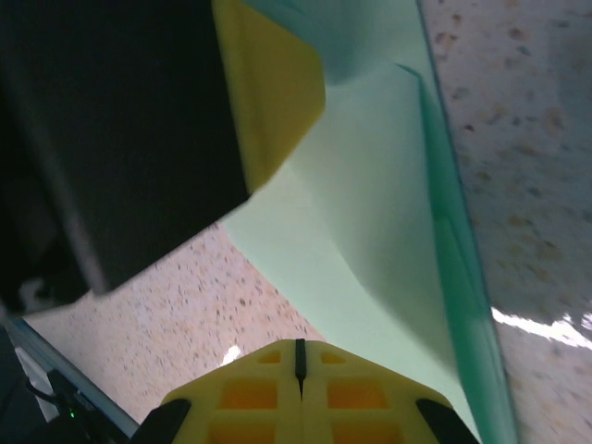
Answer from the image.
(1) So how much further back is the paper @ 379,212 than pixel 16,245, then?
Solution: 1.6 inches
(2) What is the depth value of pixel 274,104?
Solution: 2.8 inches
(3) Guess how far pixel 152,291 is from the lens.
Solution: 8.6 inches
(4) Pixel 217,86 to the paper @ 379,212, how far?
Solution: 2.5 inches
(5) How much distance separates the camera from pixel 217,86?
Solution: 2.4 inches
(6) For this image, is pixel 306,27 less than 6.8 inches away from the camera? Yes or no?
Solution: yes
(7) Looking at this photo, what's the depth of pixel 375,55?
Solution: 3.7 inches
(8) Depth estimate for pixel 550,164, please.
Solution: 3.1 inches
